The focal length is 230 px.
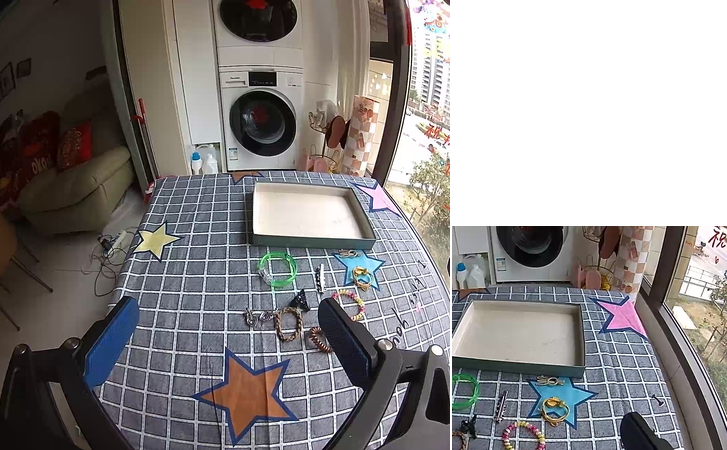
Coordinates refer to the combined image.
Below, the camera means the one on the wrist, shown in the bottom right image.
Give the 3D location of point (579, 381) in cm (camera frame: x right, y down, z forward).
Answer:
(-1.8, 8.6, 44.6)

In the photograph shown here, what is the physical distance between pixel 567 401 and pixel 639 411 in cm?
14.1

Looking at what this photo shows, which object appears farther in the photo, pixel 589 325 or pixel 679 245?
pixel 679 245

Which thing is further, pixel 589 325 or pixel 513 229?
pixel 513 229

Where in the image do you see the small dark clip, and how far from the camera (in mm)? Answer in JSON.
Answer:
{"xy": [470, 426], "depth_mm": 316}

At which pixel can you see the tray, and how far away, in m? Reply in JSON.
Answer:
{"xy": [578, 333], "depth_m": 0.541}

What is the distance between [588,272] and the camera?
1501mm

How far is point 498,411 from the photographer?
0.359 meters

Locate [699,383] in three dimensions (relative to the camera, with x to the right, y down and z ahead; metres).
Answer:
(0.548, 0.203, 1.006)

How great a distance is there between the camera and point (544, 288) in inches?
26.37

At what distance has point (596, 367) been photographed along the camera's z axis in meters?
0.479

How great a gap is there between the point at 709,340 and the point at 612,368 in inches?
35.52

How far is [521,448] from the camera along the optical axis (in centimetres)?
32.3

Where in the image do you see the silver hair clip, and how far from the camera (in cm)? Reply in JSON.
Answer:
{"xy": [501, 406], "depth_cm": 36.5}

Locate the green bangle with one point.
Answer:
[461,389]

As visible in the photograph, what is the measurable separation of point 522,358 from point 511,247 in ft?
4.038

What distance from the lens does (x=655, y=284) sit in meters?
1.410

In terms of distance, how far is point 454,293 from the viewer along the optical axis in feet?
1.954

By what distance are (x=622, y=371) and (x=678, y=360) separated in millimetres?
814

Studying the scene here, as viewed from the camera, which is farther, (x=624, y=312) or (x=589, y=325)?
(x=624, y=312)

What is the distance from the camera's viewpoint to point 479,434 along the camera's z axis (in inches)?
12.67
